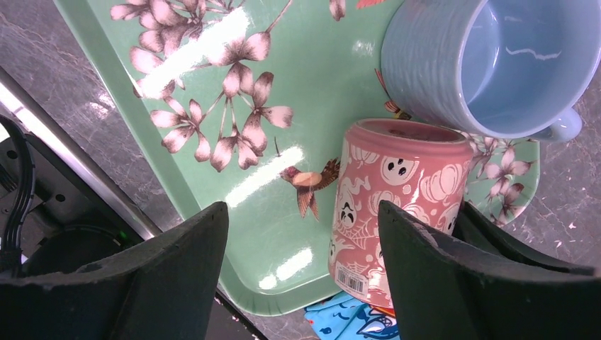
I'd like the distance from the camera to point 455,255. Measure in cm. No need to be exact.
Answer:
8 cm
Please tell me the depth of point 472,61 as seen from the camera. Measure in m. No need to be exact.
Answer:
0.24 m
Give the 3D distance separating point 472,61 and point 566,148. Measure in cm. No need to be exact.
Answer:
15 cm
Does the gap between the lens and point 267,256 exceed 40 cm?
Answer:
no
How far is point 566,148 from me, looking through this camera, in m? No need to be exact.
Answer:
0.30 m
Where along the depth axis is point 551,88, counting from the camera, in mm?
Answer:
187 mm
